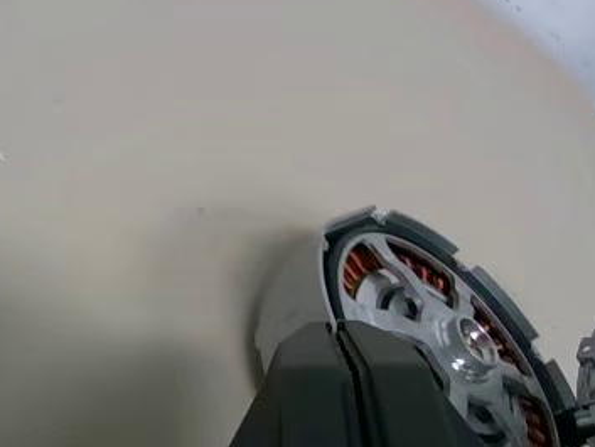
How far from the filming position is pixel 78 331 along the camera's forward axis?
5.60 inches

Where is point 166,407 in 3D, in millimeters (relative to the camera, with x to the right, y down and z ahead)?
(-29, 41, 143)

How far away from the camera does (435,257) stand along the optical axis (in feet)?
0.645

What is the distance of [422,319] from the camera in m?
0.177

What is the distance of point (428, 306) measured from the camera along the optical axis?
0.182 m

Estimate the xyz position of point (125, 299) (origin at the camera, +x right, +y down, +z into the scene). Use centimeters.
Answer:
(-4.2, 1.9, 15.9)

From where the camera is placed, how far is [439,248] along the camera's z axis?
0.652 feet

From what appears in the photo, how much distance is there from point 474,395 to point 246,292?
0.069 metres

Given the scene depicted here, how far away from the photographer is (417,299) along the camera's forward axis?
18.2cm

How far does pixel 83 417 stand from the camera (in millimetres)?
127

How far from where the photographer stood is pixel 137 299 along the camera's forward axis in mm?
162

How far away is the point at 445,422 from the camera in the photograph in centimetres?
6.7

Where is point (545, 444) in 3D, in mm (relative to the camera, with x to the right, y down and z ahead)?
(65, 58, 170)
